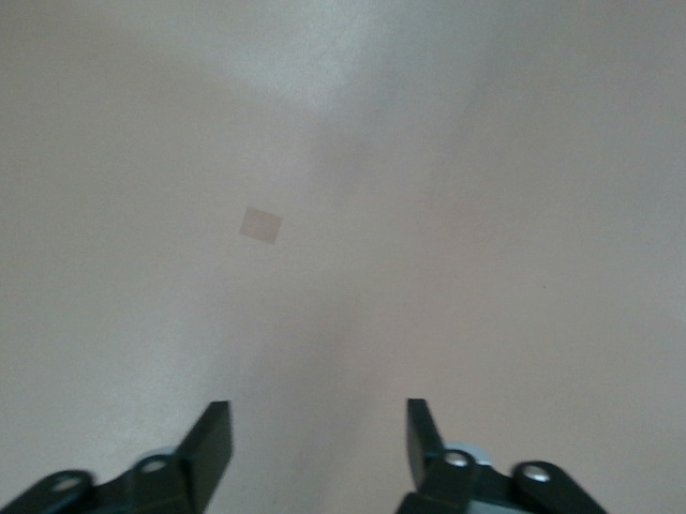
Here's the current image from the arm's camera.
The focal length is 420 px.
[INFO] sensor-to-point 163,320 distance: 34.5 centimetres.
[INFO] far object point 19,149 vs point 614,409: Point 614,409.
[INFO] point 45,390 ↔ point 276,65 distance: 32.6 centimetres.
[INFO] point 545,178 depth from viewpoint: 37.1 centimetres.
